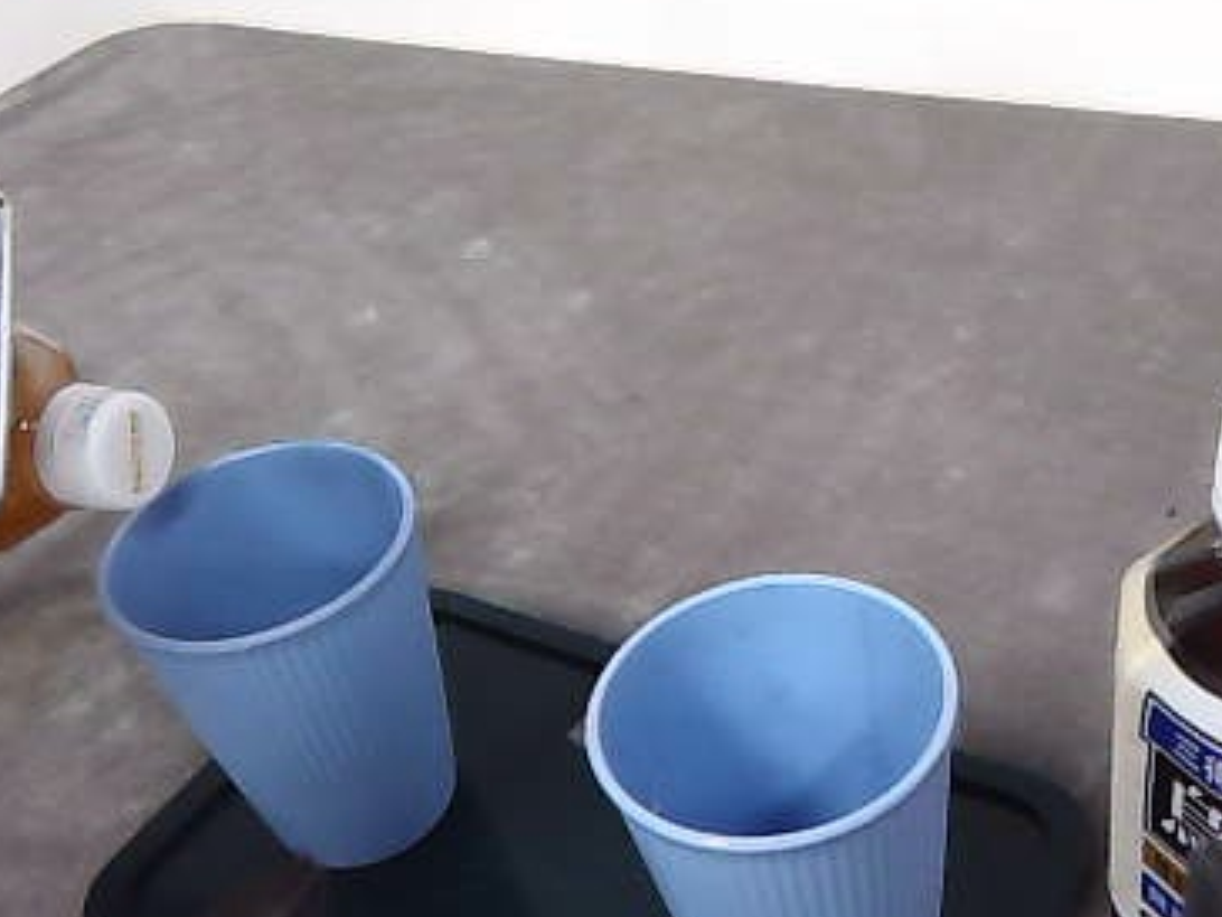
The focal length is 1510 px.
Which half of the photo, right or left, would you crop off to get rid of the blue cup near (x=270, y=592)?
Left

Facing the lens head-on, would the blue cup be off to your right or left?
Right

